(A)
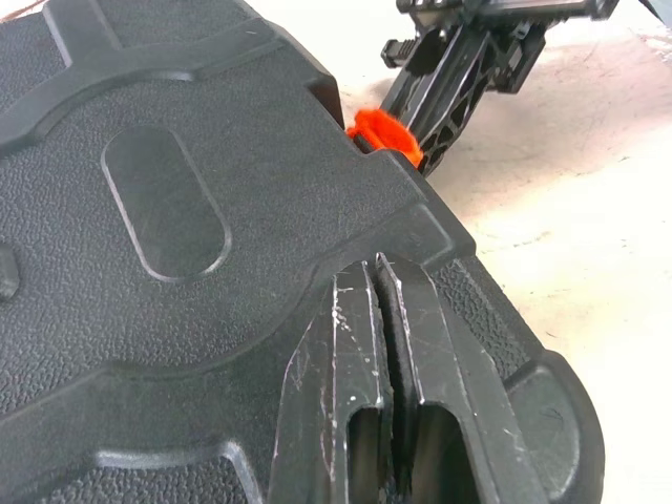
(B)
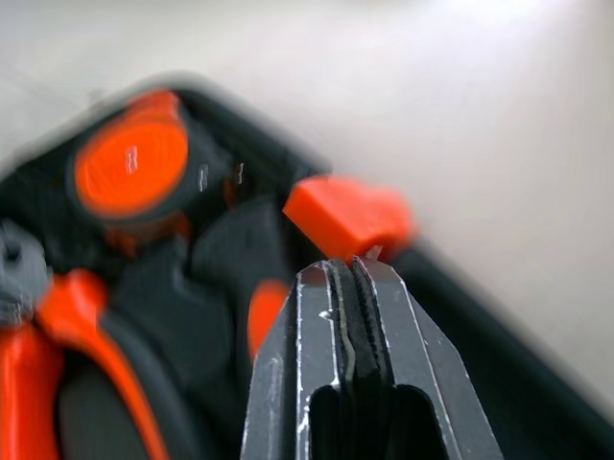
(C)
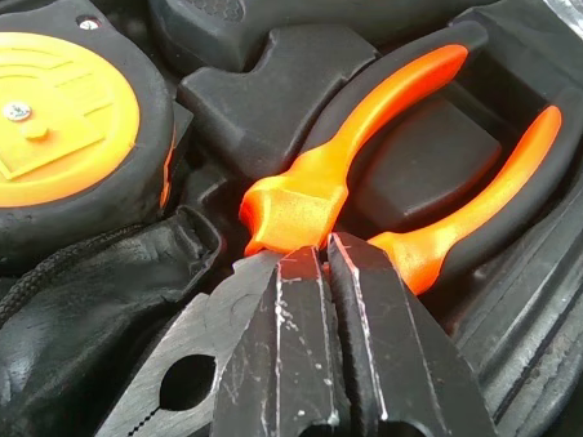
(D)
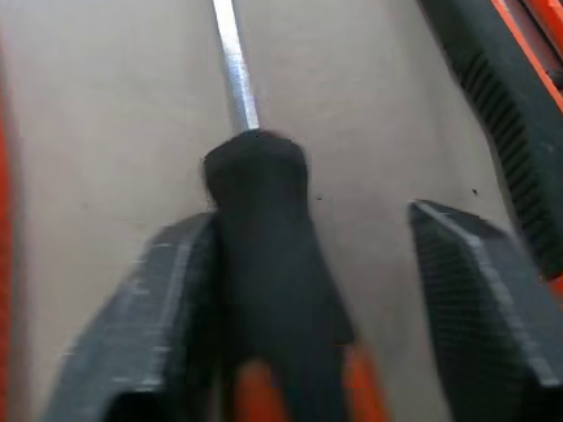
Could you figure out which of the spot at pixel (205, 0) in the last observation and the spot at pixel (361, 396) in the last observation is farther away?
the spot at pixel (205, 0) in the last observation
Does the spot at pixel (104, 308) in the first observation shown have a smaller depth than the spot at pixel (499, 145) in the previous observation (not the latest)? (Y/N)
Y
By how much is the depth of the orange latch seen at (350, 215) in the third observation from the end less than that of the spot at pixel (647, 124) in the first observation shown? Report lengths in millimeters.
104 millimeters
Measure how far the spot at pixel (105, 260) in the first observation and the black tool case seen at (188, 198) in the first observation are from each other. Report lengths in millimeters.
27 millimeters
